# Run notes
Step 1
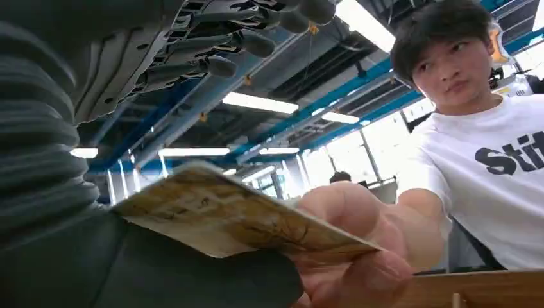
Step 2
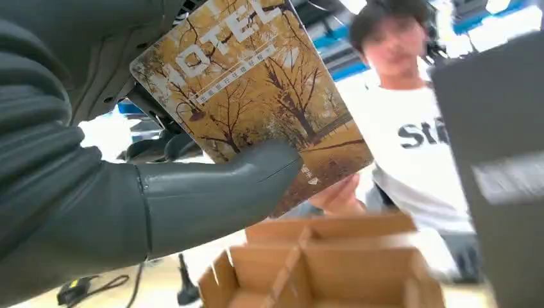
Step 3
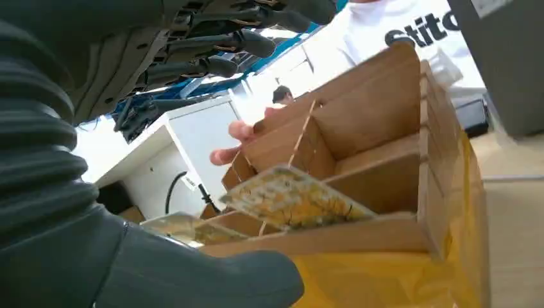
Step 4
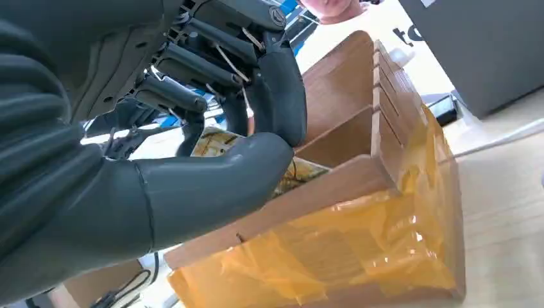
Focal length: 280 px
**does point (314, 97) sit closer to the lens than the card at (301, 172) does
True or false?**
False.

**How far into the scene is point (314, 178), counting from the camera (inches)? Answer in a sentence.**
The camera is 5 inches from point (314, 178).

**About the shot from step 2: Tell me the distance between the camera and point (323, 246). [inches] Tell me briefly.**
Looks like 9 inches.

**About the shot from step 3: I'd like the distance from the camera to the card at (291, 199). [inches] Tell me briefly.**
About 5 inches.

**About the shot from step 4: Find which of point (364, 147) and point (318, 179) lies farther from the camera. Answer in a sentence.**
It's point (364, 147).

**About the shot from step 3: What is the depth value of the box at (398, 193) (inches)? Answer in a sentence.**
I'd say 6 inches.

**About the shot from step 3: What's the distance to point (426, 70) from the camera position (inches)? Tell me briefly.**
Estimated at 7 inches.

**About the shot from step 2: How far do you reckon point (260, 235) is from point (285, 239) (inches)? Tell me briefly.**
roughly 1 inch

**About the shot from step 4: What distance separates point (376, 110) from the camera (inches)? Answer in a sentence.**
Its depth is about 5 inches.

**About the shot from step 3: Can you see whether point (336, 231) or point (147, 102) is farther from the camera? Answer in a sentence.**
Point (147, 102) sits farther back.

